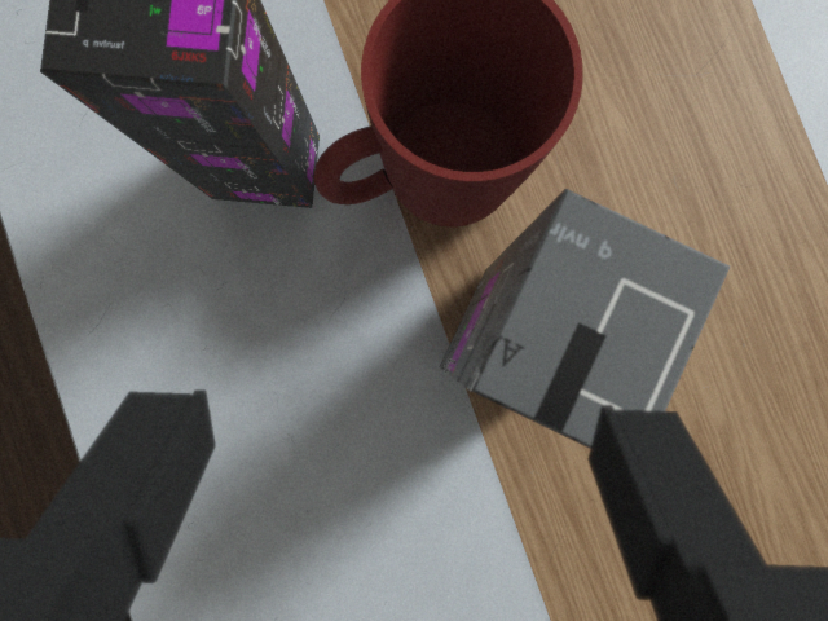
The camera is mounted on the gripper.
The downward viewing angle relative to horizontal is 87 degrees.
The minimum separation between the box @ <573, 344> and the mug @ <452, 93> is 0.7 in.
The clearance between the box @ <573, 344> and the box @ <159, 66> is 3.5 in.
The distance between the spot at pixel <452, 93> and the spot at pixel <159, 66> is 6.1 in.
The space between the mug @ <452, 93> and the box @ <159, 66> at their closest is 0.4 in.
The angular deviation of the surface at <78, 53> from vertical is 90 degrees.
